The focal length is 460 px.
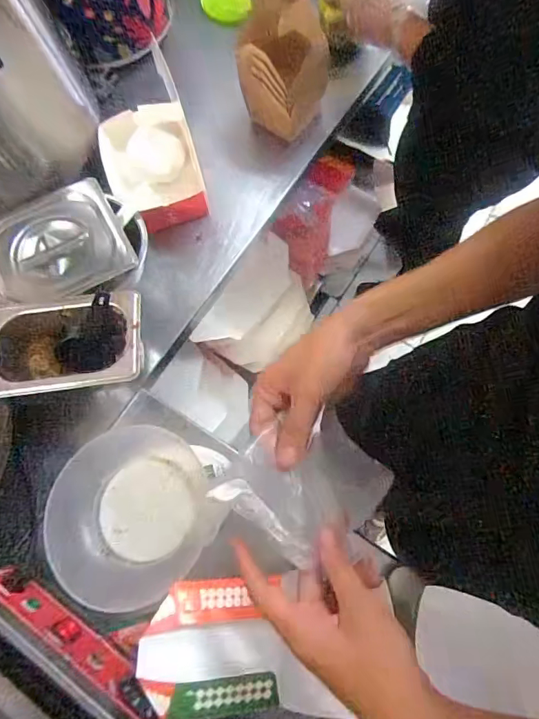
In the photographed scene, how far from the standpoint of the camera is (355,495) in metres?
0.405

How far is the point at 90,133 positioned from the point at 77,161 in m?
0.045

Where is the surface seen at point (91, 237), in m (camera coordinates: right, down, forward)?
(-0.229, -0.162, 0.593)

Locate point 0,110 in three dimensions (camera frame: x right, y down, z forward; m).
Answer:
(-0.331, -0.311, 0.556)

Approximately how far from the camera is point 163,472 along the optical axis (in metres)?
0.542

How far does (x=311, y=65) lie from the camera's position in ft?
1.902

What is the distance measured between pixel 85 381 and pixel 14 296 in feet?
0.502

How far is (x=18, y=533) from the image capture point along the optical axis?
0.554 m

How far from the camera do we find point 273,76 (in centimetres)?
58.3

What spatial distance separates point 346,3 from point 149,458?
0.693 m

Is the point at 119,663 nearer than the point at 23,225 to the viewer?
Yes

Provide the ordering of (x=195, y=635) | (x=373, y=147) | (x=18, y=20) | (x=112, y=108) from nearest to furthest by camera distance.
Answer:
1. (x=195, y=635)
2. (x=18, y=20)
3. (x=112, y=108)
4. (x=373, y=147)

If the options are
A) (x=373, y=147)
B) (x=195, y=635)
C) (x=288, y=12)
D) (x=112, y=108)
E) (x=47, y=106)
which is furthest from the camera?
(x=373, y=147)

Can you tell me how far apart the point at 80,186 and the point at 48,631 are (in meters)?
0.506

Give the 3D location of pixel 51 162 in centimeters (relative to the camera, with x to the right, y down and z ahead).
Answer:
(-30.1, -27.7, 62.8)

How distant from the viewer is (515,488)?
41.3 centimetres

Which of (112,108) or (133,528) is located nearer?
(133,528)

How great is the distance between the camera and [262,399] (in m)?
0.406

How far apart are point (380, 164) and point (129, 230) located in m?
0.923

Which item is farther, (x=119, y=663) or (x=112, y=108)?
(x=112, y=108)

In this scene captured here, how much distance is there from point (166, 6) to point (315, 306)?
91.4 cm

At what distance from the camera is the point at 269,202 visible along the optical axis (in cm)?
70.6

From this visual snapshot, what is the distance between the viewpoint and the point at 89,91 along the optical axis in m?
0.648
